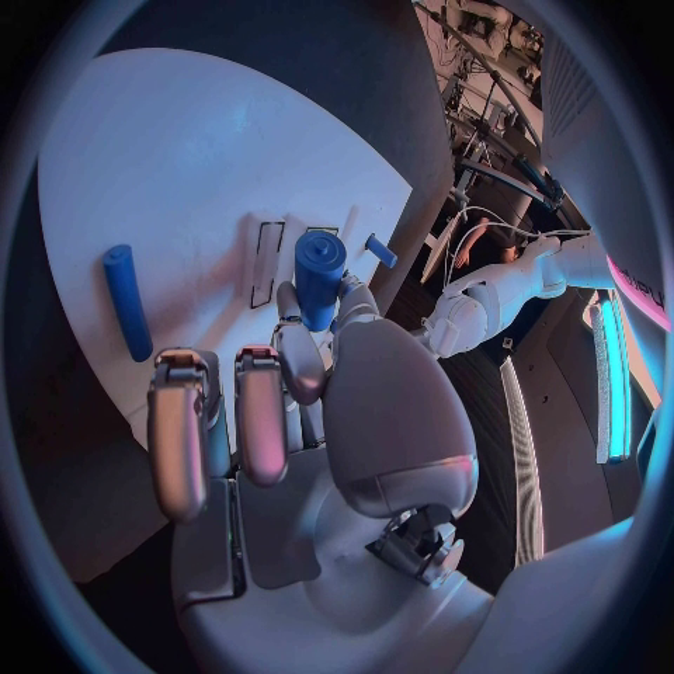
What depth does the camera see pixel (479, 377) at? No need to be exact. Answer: Maybe 71 inches.
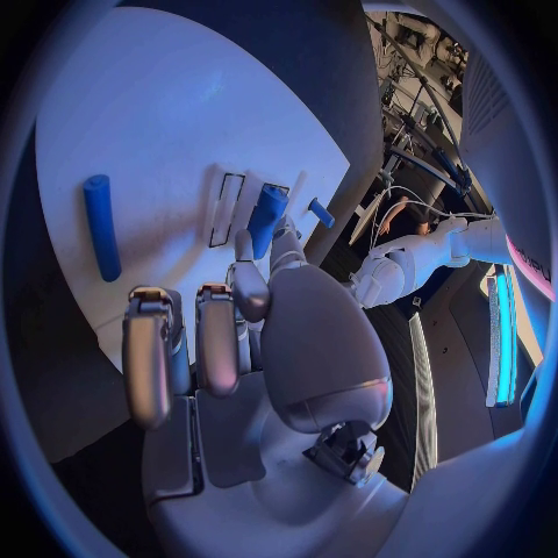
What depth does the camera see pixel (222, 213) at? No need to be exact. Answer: Maybe 4 inches.
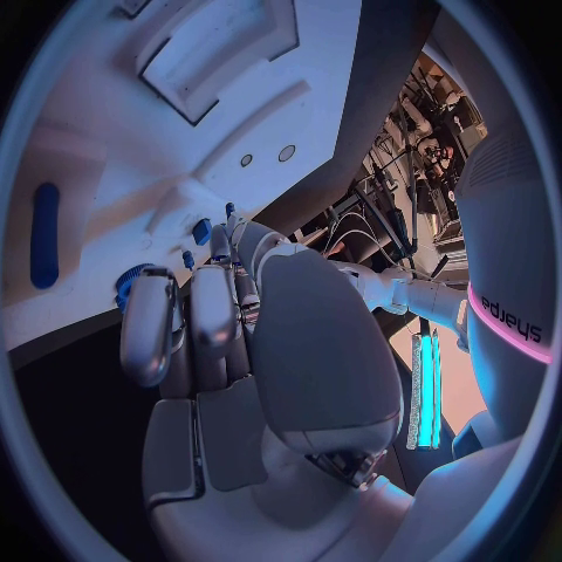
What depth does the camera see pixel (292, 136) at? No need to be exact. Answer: Maybe 5 inches.
